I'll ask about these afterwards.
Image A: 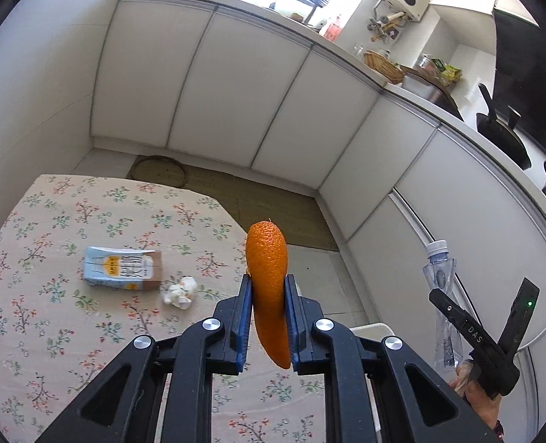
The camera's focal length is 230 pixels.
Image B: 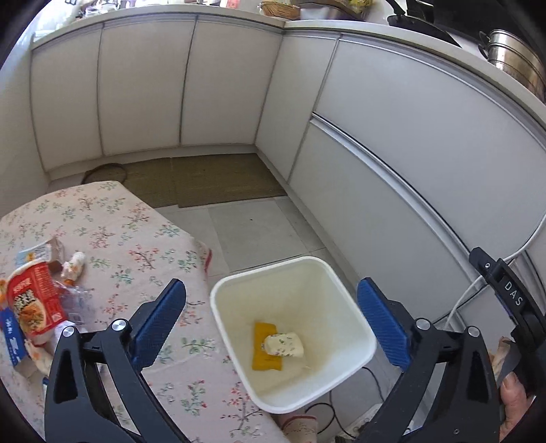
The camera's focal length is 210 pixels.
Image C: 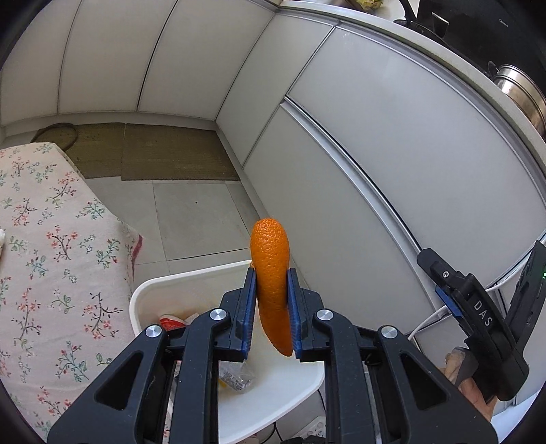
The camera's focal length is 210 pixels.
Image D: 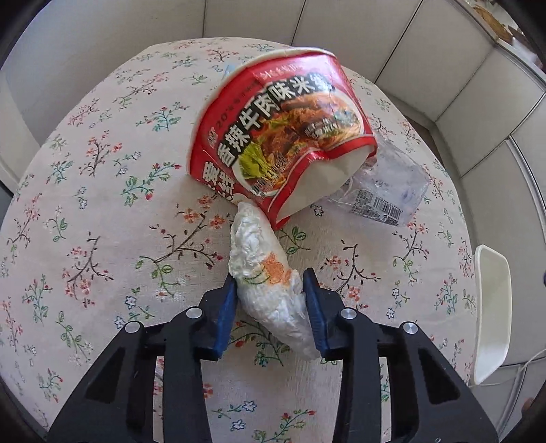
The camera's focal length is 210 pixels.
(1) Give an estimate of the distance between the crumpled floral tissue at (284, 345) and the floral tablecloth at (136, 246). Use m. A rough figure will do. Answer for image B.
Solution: approx 0.40 m
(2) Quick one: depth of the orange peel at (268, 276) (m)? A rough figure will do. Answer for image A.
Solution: 0.11 m from the camera.
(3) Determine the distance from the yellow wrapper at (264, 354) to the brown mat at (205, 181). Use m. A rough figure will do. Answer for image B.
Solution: Estimated: 0.74 m.
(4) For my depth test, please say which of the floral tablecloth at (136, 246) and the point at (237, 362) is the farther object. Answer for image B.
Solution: The floral tablecloth at (136, 246) is the farther one.
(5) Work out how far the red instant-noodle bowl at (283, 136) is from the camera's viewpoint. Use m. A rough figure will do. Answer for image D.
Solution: About 0.10 m.
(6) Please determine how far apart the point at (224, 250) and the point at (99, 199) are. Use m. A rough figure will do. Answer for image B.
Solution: I'd say 0.42 m.
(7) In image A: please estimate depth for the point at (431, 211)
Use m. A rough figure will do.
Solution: Looks like 0.61 m.
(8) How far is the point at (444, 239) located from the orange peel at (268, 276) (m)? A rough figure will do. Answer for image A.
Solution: Around 0.69 m, point to point.
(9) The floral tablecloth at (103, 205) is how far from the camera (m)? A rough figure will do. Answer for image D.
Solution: I'd estimate 0.13 m.
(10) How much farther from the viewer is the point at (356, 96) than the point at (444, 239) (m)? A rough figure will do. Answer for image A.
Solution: That's about 0.31 m.
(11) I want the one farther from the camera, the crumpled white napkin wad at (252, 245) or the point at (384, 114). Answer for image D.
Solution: The point at (384, 114), it's more distant.
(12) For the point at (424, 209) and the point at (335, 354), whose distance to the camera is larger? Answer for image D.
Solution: The point at (424, 209) is deeper.
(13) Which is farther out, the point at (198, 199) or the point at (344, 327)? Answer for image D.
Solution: That's the point at (198, 199).
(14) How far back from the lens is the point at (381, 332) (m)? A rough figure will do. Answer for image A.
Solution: Around 0.43 m.
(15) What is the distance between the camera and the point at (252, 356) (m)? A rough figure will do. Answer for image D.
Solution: Close to 0.11 m.
